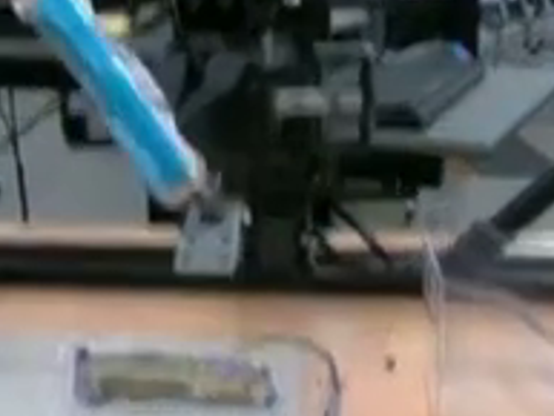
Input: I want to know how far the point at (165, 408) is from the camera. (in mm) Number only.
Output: 573
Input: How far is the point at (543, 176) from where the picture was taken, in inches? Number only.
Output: 30.2
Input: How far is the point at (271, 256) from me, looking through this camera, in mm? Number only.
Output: 771
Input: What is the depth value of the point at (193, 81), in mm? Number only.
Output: 507
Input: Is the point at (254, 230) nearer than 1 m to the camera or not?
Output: Yes.
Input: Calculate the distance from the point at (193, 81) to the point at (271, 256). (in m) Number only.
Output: 0.288
